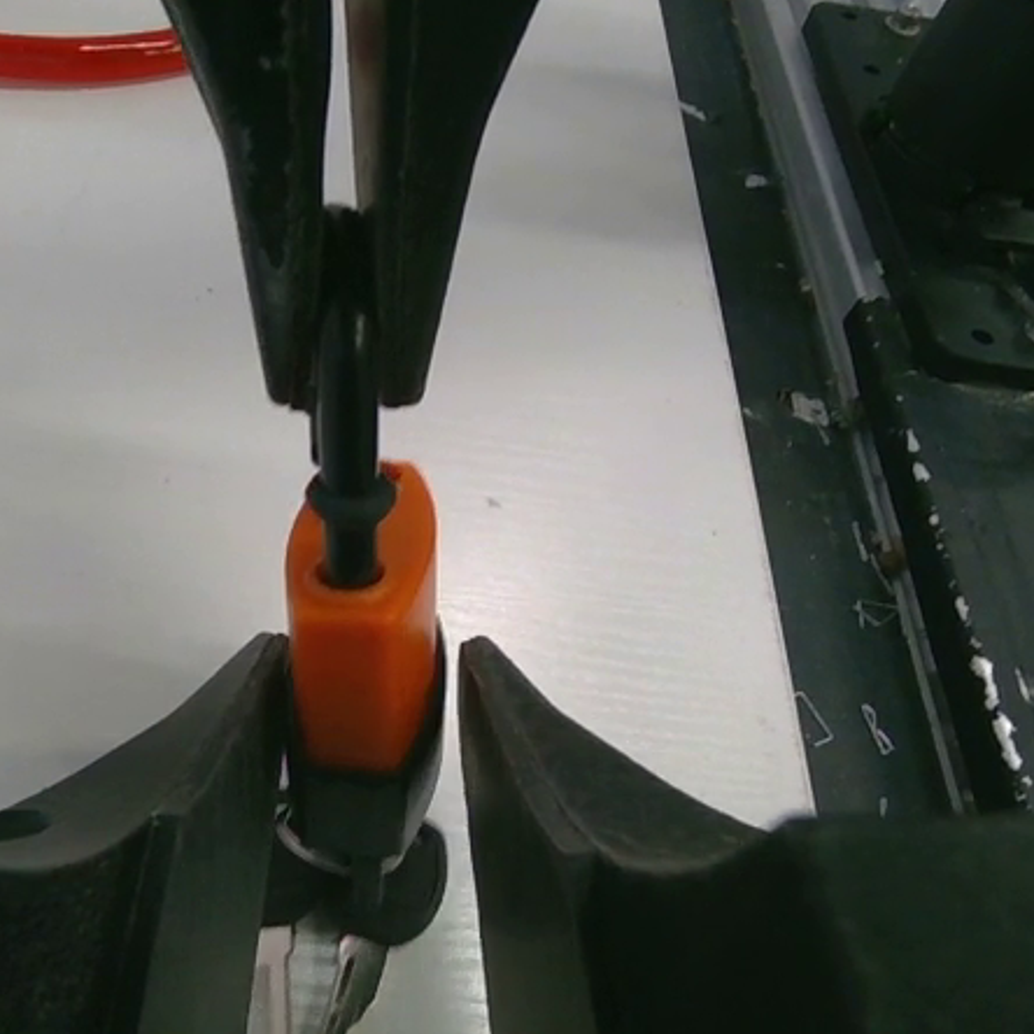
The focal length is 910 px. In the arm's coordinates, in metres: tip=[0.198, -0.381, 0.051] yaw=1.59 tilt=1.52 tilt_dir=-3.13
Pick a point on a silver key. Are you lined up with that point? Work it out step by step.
Silver key: pixel (348, 988)
Going straight down, the gripper lands at: (369, 654)
Offset right in the image ≈ 0.000 m
Offset up in the image ≈ -0.043 m
Image right, in the arm's axes = (cos(yaw), sin(yaw)) = (cos(1.59), sin(1.59)) = (-0.019, 1.000)
Image up, in the arm's axes = (-sin(yaw), cos(yaw)) = (-1.000, -0.019)
Move = offset right * image right + offset up * image up = 0.000 * (-0.019, 1.000) + (-0.043) * (-1.000, -0.019) = (0.043, 0.001) m
Goal = tip + move = (0.198, -0.381) + (0.043, 0.001) = (0.241, -0.380) m
Distance to move = sqrt(0.043^2 + 0.001^2) = 0.043 m
Lined up (within 0.02 m)? 0.043 >= 0.02, so no
